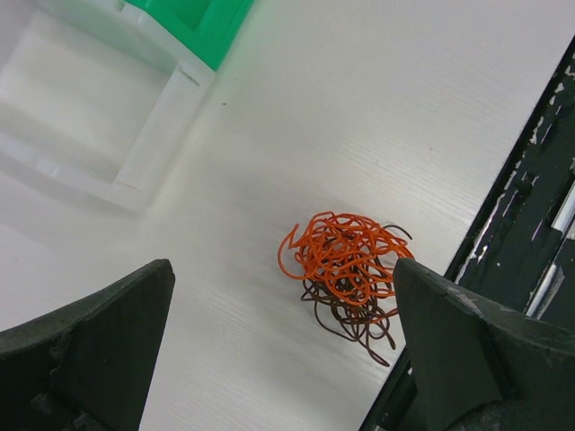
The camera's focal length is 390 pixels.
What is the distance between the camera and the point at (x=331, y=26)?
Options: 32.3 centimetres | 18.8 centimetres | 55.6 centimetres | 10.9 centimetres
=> 32.3 centimetres
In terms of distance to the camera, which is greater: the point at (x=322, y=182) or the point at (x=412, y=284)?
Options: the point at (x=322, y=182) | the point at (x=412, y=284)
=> the point at (x=322, y=182)
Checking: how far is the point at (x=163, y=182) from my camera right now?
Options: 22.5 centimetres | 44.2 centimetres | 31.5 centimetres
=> 31.5 centimetres
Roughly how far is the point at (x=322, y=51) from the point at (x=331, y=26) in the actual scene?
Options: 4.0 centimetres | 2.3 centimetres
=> 2.3 centimetres
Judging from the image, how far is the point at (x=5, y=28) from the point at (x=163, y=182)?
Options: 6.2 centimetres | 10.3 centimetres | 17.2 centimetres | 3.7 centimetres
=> 17.2 centimetres
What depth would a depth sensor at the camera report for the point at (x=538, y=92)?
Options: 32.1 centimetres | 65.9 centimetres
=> 32.1 centimetres
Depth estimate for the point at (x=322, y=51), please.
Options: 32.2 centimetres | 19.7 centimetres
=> 32.2 centimetres
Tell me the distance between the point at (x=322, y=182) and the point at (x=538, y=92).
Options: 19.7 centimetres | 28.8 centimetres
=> 19.7 centimetres
